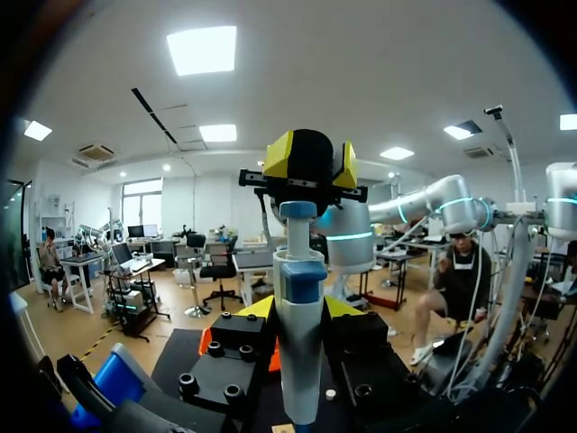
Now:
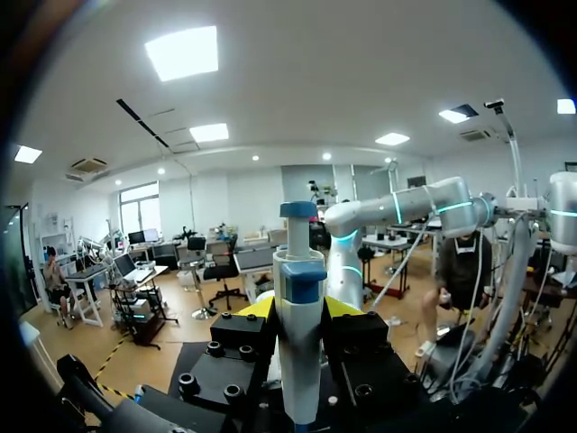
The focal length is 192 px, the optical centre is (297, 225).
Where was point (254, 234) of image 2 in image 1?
[254, 239]
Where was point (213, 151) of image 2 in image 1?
[220, 152]
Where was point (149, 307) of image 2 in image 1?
[142, 299]
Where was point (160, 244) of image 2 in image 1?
[158, 241]
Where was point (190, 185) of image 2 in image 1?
[194, 184]
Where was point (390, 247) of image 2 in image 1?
[389, 258]
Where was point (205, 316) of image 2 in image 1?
[197, 314]
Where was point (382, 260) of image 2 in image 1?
[380, 273]
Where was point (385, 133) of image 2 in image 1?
[389, 147]
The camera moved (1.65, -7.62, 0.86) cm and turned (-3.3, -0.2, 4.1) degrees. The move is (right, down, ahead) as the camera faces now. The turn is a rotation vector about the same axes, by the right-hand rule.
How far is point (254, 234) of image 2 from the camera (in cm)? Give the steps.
In image 1: (254, 239)
Lens distortion: small
Corrected for the turn = (254, 239) rotated by (3.3, 0.2, -4.1) degrees = (256, 231)
Disparity in y = 231 − 234 = -3 px, too small to triangulate
Depth by eye ≈ 380.3 cm
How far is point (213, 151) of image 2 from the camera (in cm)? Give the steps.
In image 1: (220, 152)
Lens distortion: too large to triangulate
Depth by eye ≈ 328.7 cm
